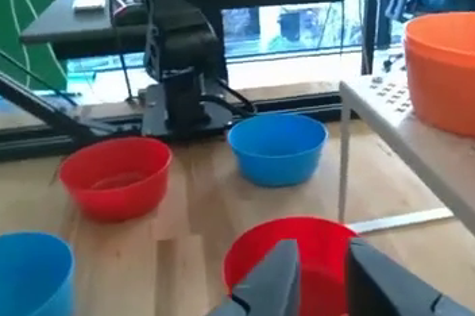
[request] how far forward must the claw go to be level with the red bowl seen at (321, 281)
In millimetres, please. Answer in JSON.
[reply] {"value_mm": 229}
